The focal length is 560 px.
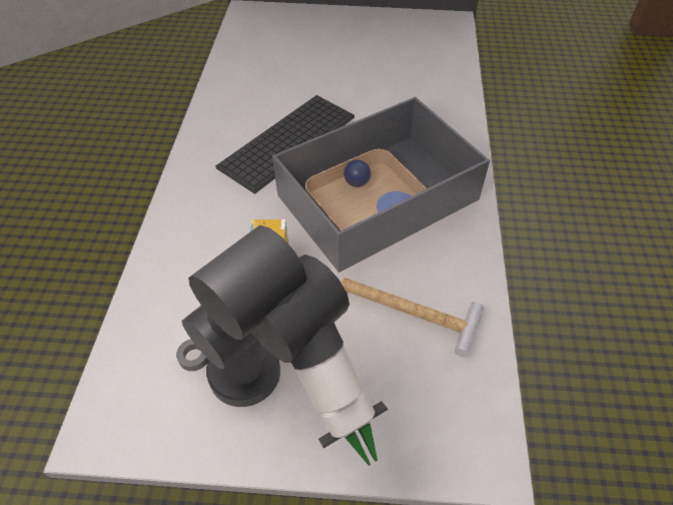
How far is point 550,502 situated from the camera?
1747mm

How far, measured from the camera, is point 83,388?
99.9 centimetres

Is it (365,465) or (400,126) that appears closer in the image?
(365,465)

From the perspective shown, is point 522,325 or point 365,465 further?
point 522,325

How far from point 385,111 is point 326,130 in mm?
179

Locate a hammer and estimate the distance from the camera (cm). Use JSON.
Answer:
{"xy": [425, 313], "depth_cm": 105.9}

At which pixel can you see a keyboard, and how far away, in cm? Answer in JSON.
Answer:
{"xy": [280, 137], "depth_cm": 138.2}

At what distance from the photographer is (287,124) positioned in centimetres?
141.3

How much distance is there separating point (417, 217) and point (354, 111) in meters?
0.438

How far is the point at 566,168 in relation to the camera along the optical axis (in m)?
2.678

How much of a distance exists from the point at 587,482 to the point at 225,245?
141.2 cm

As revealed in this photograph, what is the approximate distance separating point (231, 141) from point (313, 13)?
2.091 ft

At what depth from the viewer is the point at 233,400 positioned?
949 millimetres

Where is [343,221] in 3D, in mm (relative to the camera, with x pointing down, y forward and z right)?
(-67, 1226, 14)

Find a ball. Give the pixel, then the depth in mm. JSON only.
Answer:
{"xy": [357, 173], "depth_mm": 1243}

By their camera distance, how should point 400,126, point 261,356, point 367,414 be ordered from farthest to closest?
point 400,126
point 261,356
point 367,414

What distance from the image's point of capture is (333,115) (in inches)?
56.45

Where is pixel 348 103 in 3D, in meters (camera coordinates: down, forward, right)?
(-0.395, 1.491, 0.031)

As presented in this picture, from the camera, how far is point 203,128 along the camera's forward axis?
1.431 m

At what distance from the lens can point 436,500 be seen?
0.874 metres
